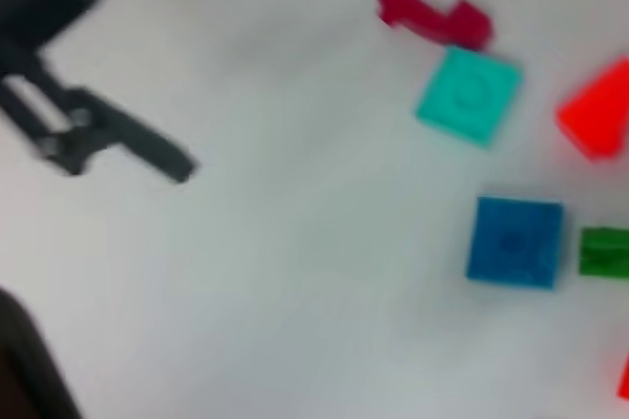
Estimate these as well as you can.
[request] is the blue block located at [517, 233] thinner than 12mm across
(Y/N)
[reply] N
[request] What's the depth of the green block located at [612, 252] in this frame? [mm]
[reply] 275
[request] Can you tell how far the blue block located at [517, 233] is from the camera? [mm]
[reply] 286
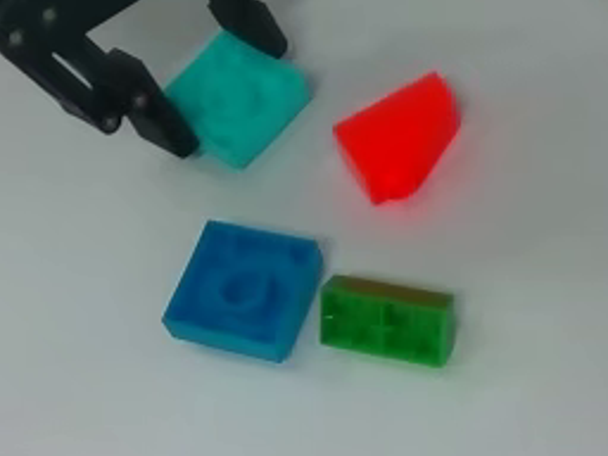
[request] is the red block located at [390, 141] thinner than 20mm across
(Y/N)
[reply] N
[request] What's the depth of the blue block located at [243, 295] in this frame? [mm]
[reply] 361
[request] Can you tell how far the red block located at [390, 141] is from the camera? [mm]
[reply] 370
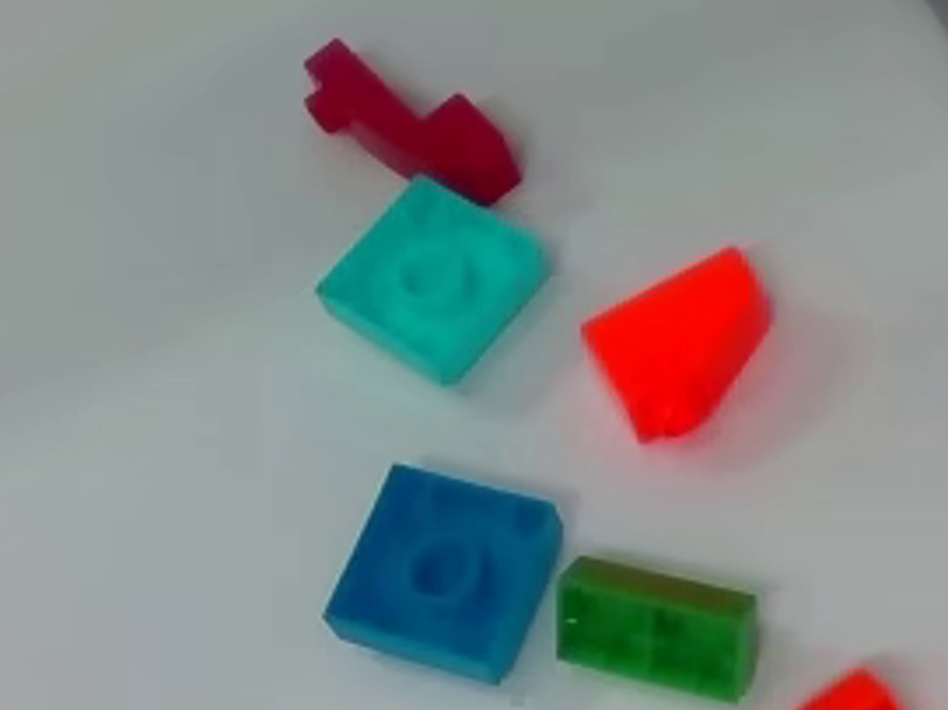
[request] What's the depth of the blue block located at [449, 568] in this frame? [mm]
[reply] 361
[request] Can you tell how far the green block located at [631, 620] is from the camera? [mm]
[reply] 346
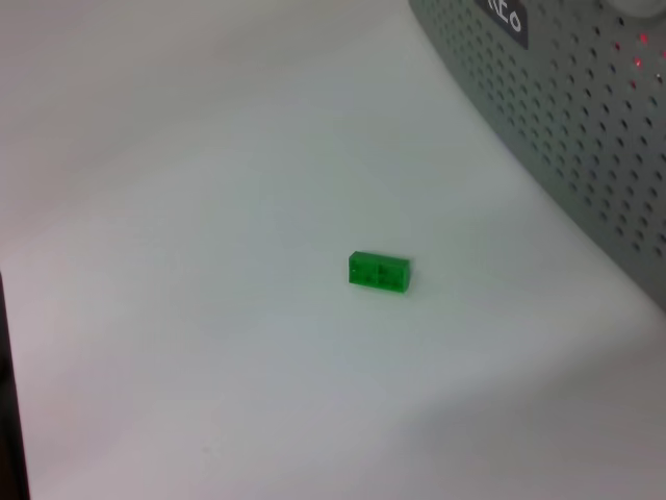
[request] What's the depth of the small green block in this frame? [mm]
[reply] 334
